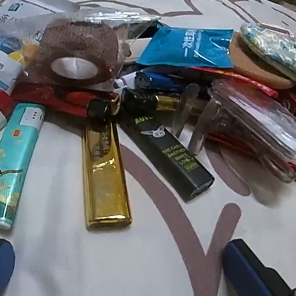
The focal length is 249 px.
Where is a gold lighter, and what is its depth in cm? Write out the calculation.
Pixel: (106, 177)
Edge pixels: (82, 177), (125, 174)
Span in pixels = sqrt((125 - 82)^2 + (177 - 174)^2) = 43 px
True span ≈ 2.1 cm
Depth = focal length * true span / span in pixels = 249 * 2.1 / 43 = 12.2 cm
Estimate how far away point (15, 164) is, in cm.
12.2
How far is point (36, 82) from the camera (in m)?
0.150
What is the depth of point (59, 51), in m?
0.121
